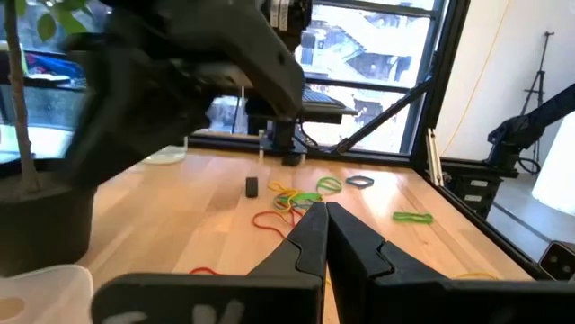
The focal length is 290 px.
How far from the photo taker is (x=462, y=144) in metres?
3.164

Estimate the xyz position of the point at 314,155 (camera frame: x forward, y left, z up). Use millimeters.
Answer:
(767, -65, 26)

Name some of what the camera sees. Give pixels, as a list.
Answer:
- table (359,213)

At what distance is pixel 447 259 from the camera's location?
1.340 ft

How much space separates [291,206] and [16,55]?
393 mm

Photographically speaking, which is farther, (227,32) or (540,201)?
(540,201)

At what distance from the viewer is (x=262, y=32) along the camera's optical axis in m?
0.124

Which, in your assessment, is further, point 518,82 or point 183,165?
point 518,82

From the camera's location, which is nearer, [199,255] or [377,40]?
[199,255]

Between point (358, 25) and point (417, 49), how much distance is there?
29.99 inches

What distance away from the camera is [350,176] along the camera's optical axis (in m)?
0.672

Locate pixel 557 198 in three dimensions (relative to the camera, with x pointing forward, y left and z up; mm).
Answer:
(2802, -2603, -324)

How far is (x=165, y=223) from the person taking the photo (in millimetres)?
420

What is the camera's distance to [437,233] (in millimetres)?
476

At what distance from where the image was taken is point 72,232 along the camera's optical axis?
312 mm

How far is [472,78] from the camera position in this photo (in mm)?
2907

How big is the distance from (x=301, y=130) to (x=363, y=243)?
793 millimetres

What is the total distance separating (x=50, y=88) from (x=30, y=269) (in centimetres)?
205.3
